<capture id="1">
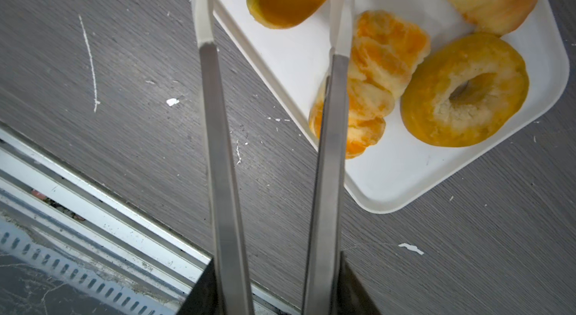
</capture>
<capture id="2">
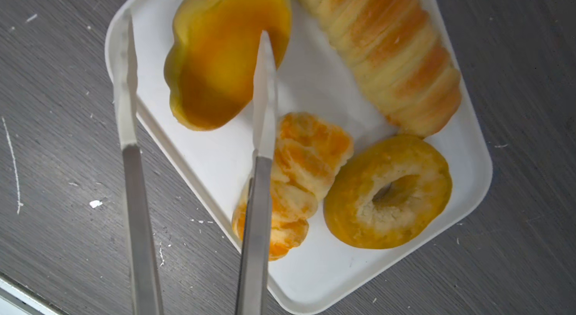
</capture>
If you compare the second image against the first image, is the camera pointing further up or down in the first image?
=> Down.
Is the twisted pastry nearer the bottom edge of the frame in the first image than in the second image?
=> No.
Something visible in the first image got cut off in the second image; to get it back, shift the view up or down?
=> Down.
